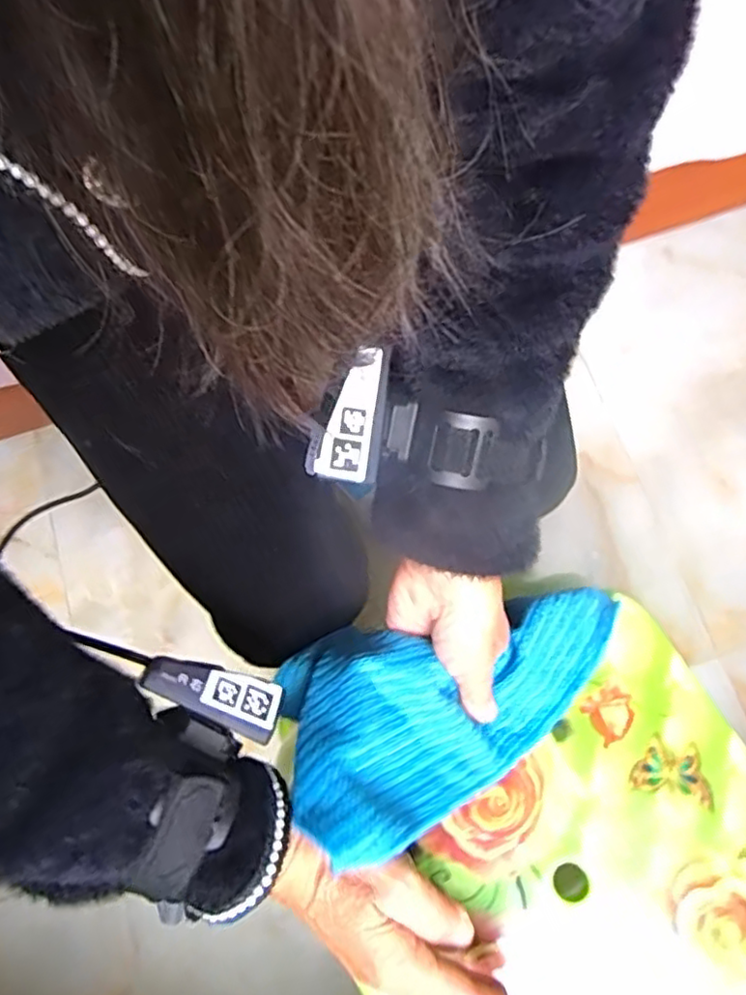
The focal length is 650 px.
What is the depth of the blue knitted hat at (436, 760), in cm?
37.9
